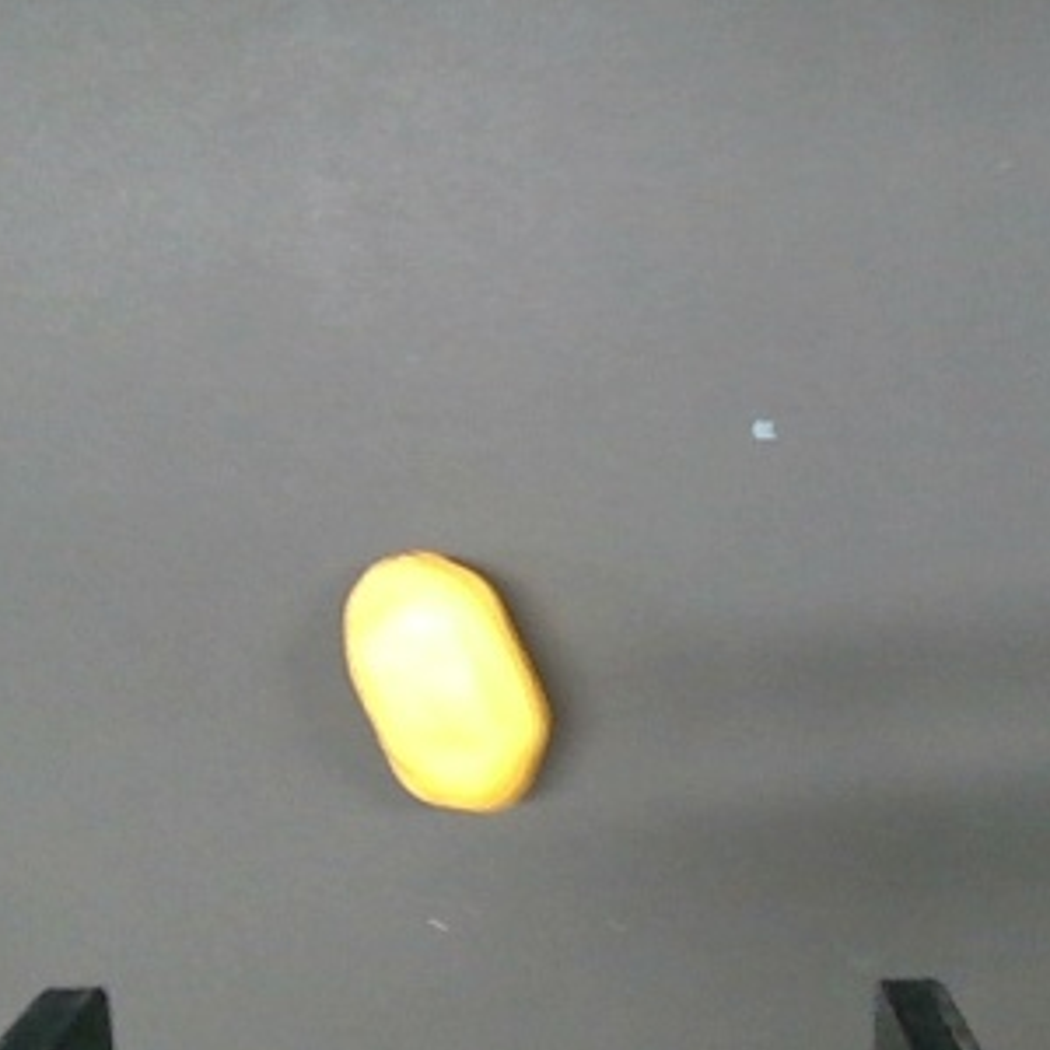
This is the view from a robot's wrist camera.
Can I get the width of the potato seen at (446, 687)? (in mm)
~57mm
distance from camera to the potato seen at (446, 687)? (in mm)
~446mm
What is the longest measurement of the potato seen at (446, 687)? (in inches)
~3.7in
